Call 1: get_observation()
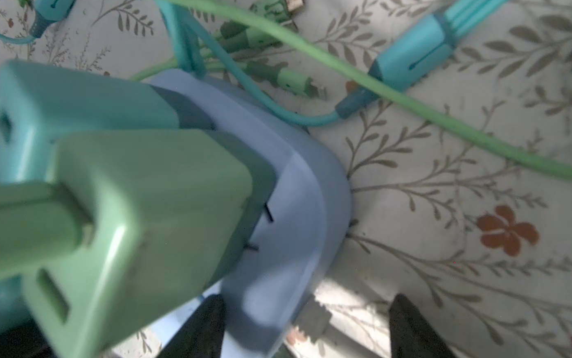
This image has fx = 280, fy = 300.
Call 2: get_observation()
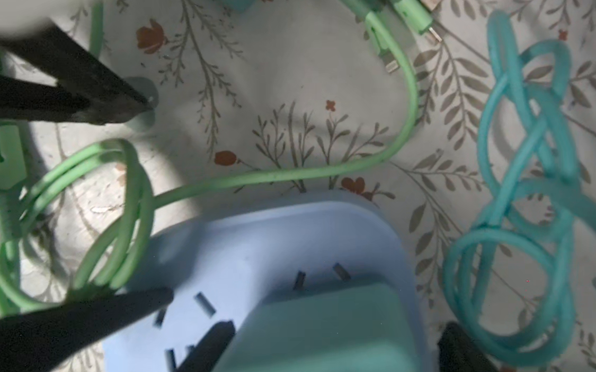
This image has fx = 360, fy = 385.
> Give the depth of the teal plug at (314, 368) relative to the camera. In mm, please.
Approx. 66 mm.
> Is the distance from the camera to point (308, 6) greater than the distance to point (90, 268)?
Yes.
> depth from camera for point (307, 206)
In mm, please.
Approx. 110 mm.
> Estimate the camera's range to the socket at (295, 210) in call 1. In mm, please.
Approx. 86 mm.
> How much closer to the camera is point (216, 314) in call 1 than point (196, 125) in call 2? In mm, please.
50 mm.
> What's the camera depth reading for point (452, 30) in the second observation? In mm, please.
Approx. 125 mm.
